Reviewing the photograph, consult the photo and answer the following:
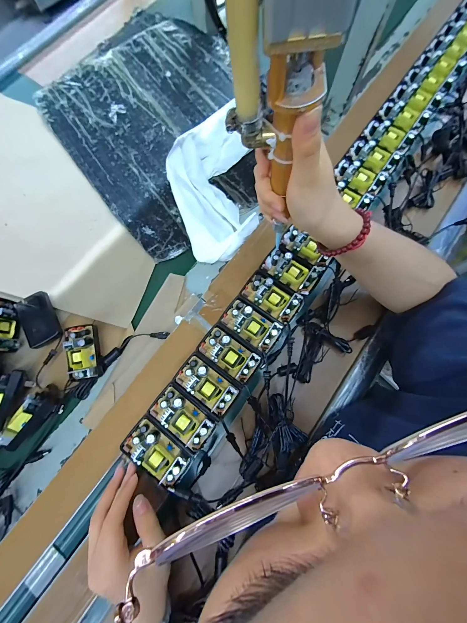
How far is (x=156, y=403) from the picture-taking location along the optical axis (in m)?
0.308

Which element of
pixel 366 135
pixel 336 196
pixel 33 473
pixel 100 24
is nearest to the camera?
pixel 336 196

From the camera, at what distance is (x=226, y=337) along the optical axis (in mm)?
316

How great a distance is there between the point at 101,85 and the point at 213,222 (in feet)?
1.340

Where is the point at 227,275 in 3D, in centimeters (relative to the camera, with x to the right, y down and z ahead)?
(-1.0, -5.4, 36.0)

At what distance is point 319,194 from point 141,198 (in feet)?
1.172

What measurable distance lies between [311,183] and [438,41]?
1.880 ft

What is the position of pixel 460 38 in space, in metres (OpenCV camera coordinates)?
(0.423, -0.508, 0.453)

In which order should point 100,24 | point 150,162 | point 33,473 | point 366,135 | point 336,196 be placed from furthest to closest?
point 100,24, point 150,162, point 366,135, point 33,473, point 336,196

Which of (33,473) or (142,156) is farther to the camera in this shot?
(142,156)

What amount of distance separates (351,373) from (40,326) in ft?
1.562

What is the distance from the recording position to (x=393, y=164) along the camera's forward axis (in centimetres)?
39.0

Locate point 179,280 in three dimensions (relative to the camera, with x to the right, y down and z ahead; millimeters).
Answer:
(-89, -50, 402)

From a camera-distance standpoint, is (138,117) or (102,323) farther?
(138,117)

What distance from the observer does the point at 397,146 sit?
399 mm

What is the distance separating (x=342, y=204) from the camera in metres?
0.231

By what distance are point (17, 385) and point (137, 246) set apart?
270 millimetres

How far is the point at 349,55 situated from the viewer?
0.411 m

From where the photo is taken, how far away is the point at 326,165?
0.197m

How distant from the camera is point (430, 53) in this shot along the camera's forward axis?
1.467 ft

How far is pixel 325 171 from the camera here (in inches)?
7.86

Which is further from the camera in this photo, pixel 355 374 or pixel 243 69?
pixel 355 374

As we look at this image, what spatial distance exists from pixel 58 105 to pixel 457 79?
74.8 centimetres
